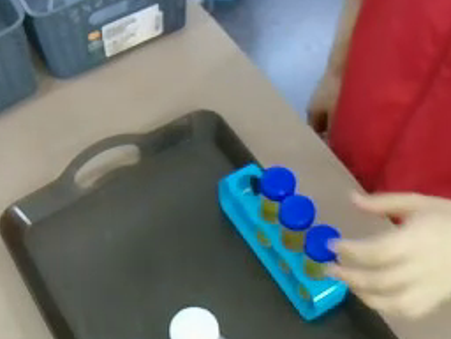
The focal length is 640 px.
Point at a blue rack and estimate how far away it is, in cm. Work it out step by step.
Position in the image: (312, 297)
Opposite edges: (231, 174), (329, 310)
Apparent size = √((329 − 231)² + (310 − 174)²) = 168 px
Real size ≈ 17.3 cm
Depth = focal length × real size / apparent size = 640 × 17.3 / 168 = 65.9 cm
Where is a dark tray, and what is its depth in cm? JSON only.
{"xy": [124, 248], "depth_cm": 68.0}
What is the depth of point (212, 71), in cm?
80.4
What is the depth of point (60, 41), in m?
0.723
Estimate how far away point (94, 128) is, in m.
0.756
